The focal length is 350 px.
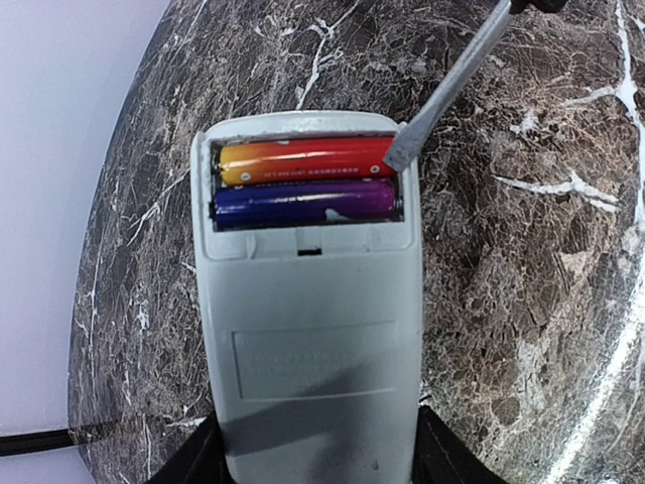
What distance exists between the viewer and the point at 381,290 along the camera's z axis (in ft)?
0.252

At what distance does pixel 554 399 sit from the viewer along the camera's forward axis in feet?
0.443

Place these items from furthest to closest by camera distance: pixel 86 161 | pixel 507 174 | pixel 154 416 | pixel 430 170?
pixel 86 161 → pixel 154 416 → pixel 430 170 → pixel 507 174

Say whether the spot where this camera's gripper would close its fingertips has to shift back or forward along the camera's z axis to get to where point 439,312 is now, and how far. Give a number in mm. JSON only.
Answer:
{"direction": "forward", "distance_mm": 85}

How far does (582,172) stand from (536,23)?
0.334ft

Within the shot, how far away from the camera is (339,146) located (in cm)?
7.8

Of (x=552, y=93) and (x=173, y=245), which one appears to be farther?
(x=173, y=245)

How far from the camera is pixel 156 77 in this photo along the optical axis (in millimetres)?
401

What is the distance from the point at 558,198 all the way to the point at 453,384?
0.114 m

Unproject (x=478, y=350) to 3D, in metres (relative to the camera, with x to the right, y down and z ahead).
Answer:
(0.087, 0.057, 0.163)

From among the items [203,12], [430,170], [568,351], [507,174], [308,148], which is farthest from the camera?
[203,12]

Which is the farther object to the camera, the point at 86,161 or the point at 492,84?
the point at 86,161

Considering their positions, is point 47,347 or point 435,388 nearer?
point 435,388

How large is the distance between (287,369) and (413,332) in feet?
0.102

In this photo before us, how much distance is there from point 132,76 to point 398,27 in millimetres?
457

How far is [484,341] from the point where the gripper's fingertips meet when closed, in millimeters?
111

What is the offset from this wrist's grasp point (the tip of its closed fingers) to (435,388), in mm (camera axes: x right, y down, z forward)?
(65, 27, 80)

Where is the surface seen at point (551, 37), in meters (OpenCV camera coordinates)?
(0.145, -0.125, 0.150)

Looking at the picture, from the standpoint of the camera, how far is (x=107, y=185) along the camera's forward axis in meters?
0.438

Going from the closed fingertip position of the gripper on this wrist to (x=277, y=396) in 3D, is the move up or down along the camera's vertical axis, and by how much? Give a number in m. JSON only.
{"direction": "up", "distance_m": 0.017}

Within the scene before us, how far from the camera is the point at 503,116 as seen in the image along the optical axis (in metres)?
0.167

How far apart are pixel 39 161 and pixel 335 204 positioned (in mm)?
539

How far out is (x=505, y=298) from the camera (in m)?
0.159

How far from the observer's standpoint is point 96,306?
420 millimetres

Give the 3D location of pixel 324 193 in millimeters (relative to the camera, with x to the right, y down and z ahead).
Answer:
(2, -11, 78)

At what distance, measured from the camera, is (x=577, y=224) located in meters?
0.140

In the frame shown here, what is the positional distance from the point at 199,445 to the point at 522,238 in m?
0.169
